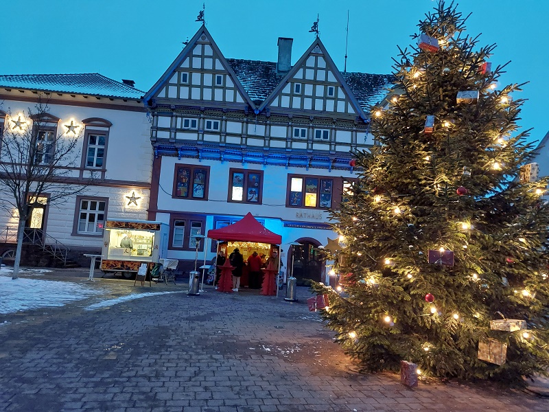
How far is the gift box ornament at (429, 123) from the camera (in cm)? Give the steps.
Endpoints: (430, 115), (428, 133)
True size ≈ 31.9 cm
Apparent size = √((430 − 428)² + (133 − 115)²) = 18 px
Focal length ≈ 400 px
Distance = focal length × true size ÷ apparent size = 400 × 31.9 ÷ 18 = 708.9 cm
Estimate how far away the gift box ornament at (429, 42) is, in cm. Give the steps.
Endpoints: (418, 40), (439, 47)
True size ≈ 39.5 cm
Apparent size = √((439 − 418)² + (47 − 40)²) = 22 px
Distance = focal length × true size ÷ apparent size = 400 × 39.5 ÷ 22 = 718.2 cm
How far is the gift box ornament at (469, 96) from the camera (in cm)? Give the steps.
Endpoints: (456, 97), (479, 96)
True size ≈ 36.5 cm
Apparent size = √((479 − 456)² + (97 − 96)²) = 23 px
Distance = focal length × true size ÷ apparent size = 400 × 36.5 ÷ 23 = 634.8 cm
